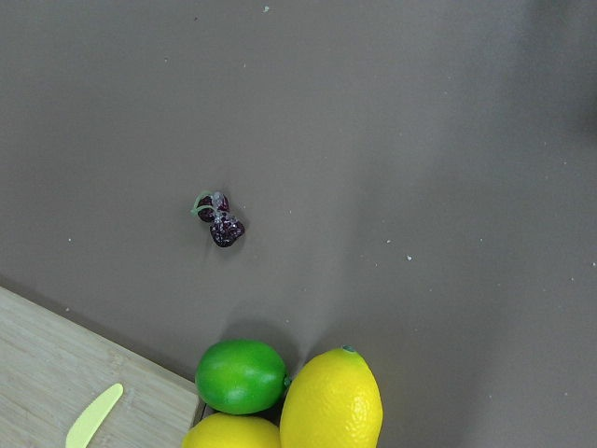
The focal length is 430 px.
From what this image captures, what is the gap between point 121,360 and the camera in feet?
1.237

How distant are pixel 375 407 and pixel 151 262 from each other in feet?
0.759

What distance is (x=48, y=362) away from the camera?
1.315 ft

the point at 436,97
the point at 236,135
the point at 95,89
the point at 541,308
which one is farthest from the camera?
the point at 95,89

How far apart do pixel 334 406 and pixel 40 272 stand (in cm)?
33.0

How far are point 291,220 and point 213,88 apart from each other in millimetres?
144

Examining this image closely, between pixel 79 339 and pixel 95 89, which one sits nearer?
pixel 79 339

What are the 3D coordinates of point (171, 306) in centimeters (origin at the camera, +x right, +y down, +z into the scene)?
(-11.4, 7.4, 38.2)

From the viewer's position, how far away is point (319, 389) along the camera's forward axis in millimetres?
279

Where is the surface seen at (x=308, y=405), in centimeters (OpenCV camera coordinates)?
(0.6, 11.8, 27.7)

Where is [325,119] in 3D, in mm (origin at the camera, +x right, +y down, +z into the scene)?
(21, -85, 355)

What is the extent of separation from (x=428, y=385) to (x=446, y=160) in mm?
165

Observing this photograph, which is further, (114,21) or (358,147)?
(114,21)

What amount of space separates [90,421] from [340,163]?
31.1 centimetres

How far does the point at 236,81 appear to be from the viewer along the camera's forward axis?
0.384m

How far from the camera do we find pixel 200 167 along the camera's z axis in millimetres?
387

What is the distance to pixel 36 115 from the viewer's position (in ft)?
1.491

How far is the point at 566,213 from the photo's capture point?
29.5cm

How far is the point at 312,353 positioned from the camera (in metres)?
0.340

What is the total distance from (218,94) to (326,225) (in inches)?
6.17

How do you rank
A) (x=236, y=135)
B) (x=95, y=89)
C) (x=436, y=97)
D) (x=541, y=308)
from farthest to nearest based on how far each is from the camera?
(x=95, y=89)
(x=236, y=135)
(x=436, y=97)
(x=541, y=308)

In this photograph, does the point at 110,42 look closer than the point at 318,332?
No

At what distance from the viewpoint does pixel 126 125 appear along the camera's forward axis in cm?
41.7
